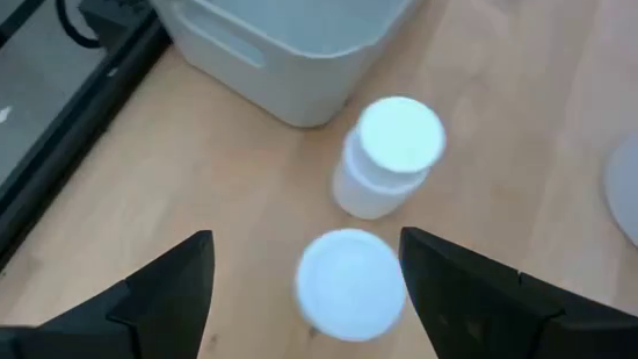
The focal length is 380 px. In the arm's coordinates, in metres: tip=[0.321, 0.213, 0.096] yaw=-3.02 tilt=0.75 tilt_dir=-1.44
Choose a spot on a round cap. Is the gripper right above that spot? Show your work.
Round cap: pixel (401, 130)
Where the gripper would land: (299, 257)
Gap right in the picture ≈ 0.045 m
Gap up in the picture ≈ 0.052 m
Picture right, in the arm's axes = (cos(yaw), sin(yaw)) = (cos(-3.02), sin(-3.02)) = (-0.993, -0.121)
Picture up, in the arm's axes = (-sin(yaw), cos(yaw)) = (0.121, -0.993)
Move = gap right × picture right + gap up × picture up = 0.045 × (-0.993, -0.121) + 0.052 × (0.121, -0.993) = (-0.038, -0.057) m
Goal = tip + move = (0.321, 0.213) + (-0.038, -0.057) = (0.283, 0.156) m
Length of the move = √((-0.038)² + (-0.057)²) = 0.069 m
Lined up (within 0.02 m)? 0.069 ≥ 0.02, so no
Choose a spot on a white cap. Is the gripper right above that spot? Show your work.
White cap: pixel (350, 287)
Where the gripper would land: (299, 257)
Gap right in the picture ≈ 0.018 m
Gap up in the picture ≈ -0.011 m
Picture right, in the arm's axes = (cos(yaw), sin(yaw)) = (cos(-3.02), sin(-3.02)) = (-0.993, -0.121)
Picture up, in the arm's axes = (-sin(yaw), cos(yaw)) = (0.121, -0.993)
Move = gap right × picture right + gap up × picture up = 0.018 × (-0.993, -0.121) + (-0.011) × (0.121, -0.993) = (-0.019, 0.009) m
Goal = tip + move = (0.321, 0.213) + (-0.019, 0.009) = (0.302, 0.222) m
Length of the move = √((-0.019)² + 0.009²) = 0.021 m
Lined up (within 0.02 m)? 0.021 ≥ 0.02, so no
